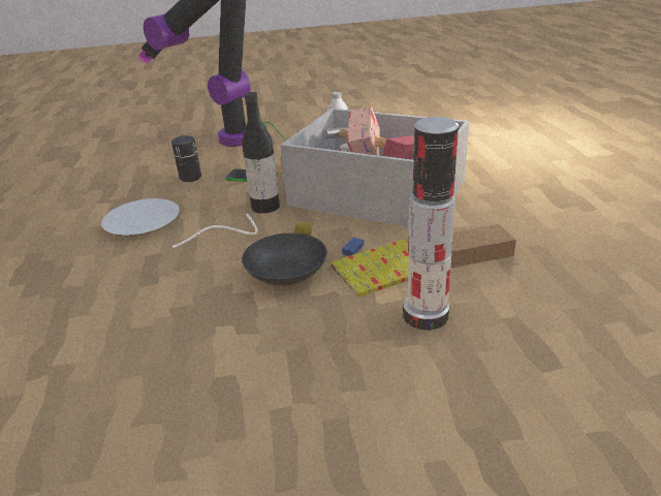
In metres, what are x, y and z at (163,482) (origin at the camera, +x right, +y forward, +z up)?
(-0.232, 0.761, -0.325)

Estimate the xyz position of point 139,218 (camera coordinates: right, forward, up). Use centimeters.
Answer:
(-49.7, 142.7, 7.7)

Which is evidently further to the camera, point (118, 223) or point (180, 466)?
point (118, 223)

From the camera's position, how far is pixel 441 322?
993mm

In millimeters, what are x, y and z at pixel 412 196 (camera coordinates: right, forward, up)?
(134, 897, 84)

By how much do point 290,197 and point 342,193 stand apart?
15.4cm

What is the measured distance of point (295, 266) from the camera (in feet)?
3.927

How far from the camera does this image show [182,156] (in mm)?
1569

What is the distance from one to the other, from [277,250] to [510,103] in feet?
4.189

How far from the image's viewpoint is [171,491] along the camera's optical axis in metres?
0.748

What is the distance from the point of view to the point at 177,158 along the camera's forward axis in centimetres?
157.9

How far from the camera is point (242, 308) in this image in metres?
1.086

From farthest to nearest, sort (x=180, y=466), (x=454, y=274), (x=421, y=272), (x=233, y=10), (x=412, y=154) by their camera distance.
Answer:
(x=233, y=10), (x=412, y=154), (x=454, y=274), (x=421, y=272), (x=180, y=466)

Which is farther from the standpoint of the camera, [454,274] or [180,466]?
[454,274]

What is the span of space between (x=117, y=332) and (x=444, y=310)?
2.025 ft

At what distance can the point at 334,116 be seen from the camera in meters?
1.588

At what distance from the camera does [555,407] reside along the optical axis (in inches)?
32.83

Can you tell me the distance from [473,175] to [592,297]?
23.09 inches

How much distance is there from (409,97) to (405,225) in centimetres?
103.9

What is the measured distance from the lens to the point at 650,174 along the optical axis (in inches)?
58.80

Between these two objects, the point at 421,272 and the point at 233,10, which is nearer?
the point at 421,272

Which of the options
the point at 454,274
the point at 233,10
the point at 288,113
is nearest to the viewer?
the point at 454,274

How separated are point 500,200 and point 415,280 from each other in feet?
1.838
